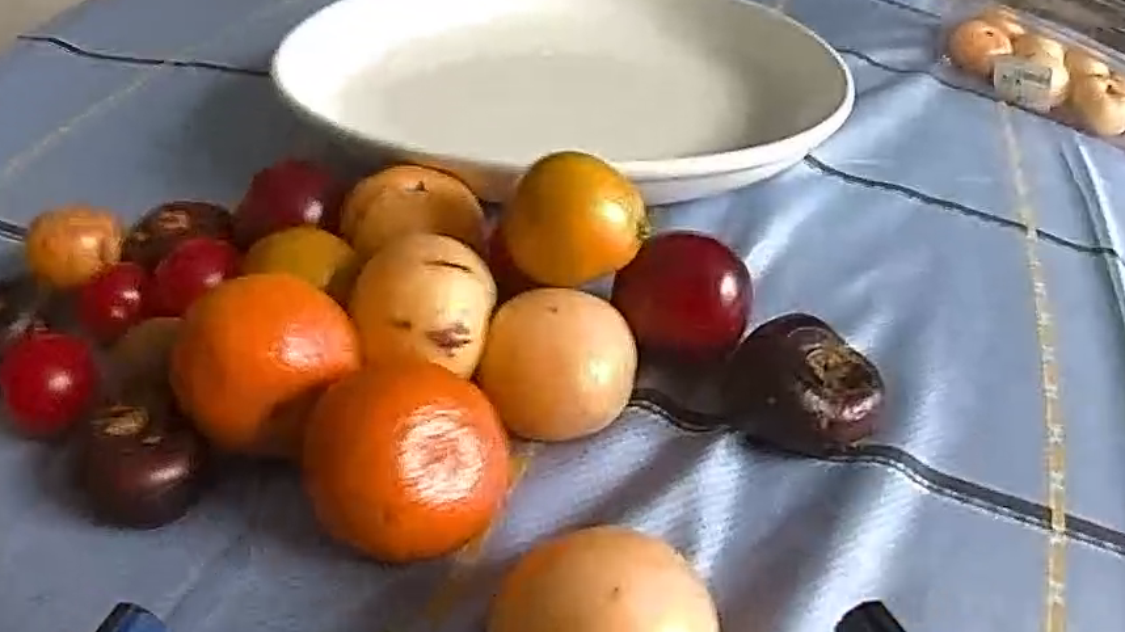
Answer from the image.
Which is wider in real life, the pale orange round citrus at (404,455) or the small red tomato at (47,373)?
the pale orange round citrus
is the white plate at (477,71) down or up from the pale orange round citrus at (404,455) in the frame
up
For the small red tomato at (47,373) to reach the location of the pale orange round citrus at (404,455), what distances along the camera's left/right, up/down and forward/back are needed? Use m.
right: 0.110 metres, down: 0.018 metres and back: 0.041 metres
